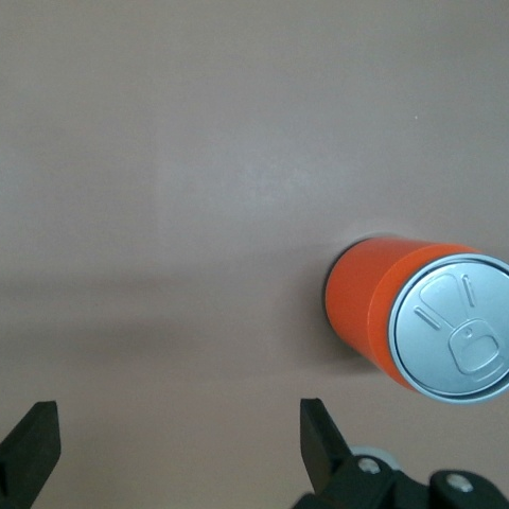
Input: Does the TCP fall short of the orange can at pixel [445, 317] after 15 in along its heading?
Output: No.
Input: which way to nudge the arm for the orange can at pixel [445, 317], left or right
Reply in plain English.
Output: With the gripper as reference, the orange can at pixel [445, 317] sits to the right.
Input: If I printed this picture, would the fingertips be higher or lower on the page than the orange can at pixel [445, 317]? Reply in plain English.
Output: In the picture, the fingertips appear lower than the orange can at pixel [445, 317].
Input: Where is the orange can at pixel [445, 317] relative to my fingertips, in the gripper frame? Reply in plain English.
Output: In the end effector's own frame, reaching the orange can at pixel [445, 317] takes a move of 10.5 in right, 1.4 in down and 10.4 in forward.
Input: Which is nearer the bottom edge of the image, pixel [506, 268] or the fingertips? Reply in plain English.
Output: The fingertips are closer to the bottom edge than pixel [506, 268].
